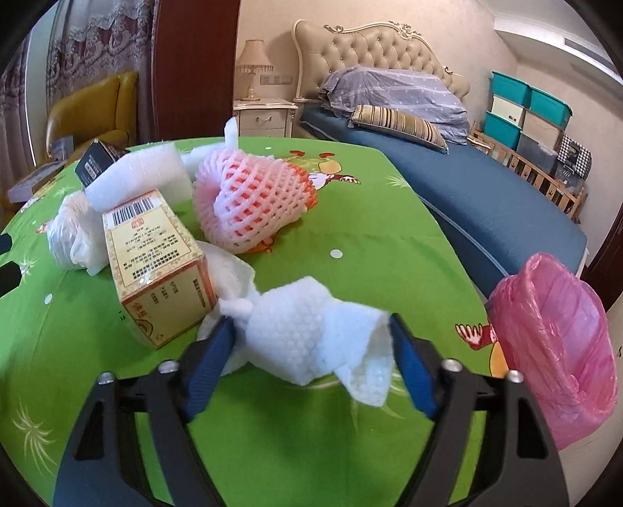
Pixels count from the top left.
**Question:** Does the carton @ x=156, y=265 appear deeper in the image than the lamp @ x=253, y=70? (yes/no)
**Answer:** No

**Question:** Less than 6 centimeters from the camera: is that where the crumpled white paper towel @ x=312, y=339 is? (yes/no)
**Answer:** No

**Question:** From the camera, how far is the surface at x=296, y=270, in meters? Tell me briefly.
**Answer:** The surface at x=296, y=270 sits 0.176 meters from the camera.

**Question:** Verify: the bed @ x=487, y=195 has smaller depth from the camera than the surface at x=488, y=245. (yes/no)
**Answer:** No

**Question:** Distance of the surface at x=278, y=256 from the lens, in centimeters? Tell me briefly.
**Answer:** The range from the camera to the surface at x=278, y=256 is 18.5 centimeters.

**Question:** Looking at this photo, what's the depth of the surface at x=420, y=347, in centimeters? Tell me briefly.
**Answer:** From where the picture was taken, the surface at x=420, y=347 is about 8.2 centimeters away.

